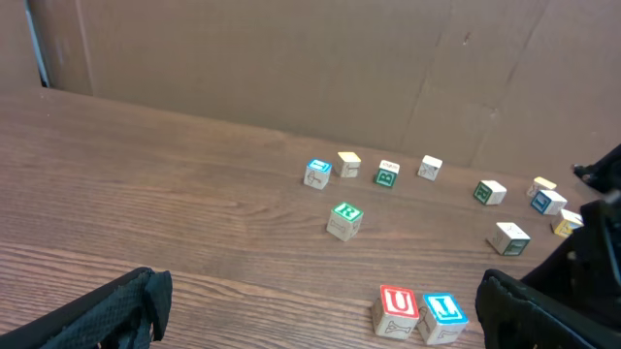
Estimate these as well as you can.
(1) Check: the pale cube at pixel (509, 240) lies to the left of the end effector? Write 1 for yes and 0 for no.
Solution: 0
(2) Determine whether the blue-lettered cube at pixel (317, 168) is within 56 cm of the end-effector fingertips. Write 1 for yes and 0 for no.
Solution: 1
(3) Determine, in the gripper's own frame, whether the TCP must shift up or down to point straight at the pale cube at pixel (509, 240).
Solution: down
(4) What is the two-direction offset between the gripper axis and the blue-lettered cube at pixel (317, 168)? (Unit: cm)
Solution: 0.9 cm right, then 11.6 cm down
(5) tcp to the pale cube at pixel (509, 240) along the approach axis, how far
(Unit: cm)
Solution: 24.3 cm
